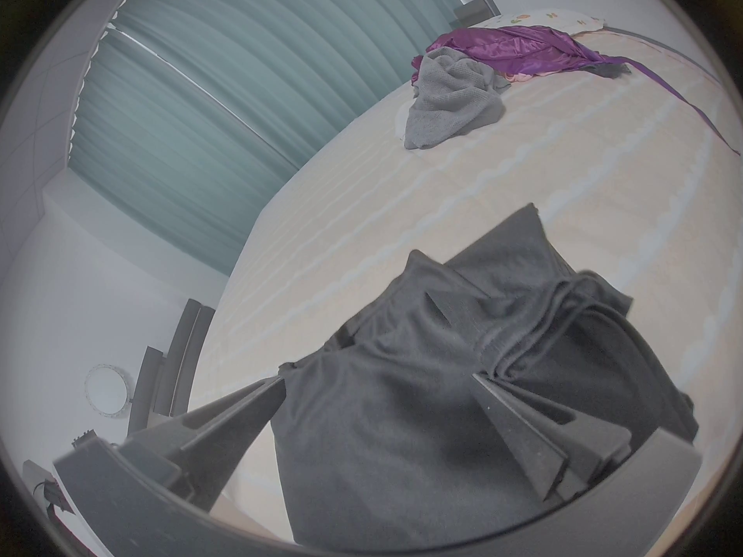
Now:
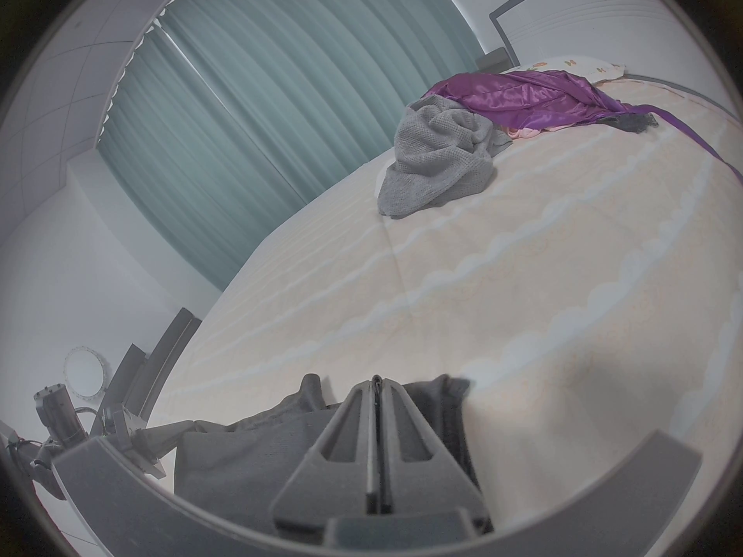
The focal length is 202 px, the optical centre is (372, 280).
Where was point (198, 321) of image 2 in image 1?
[207, 307]
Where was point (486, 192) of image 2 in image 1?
[501, 121]
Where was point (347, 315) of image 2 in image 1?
[417, 215]
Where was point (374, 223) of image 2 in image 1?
[406, 155]
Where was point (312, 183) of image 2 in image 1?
[302, 148]
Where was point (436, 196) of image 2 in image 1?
[462, 126]
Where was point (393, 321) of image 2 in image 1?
[463, 205]
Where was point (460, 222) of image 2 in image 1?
[489, 141]
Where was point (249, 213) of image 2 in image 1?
[240, 189]
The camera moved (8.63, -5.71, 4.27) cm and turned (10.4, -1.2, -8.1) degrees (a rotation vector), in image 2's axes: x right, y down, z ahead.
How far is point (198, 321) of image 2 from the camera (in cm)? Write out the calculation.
Match in image 1: (207, 307)
Lens distortion: too large to triangulate
Depth by eye ≈ 177.0 cm
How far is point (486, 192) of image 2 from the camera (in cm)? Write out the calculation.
Match in image 1: (501, 121)
Lens distortion: too large to triangulate
Depth by eye ≈ 19.2 cm
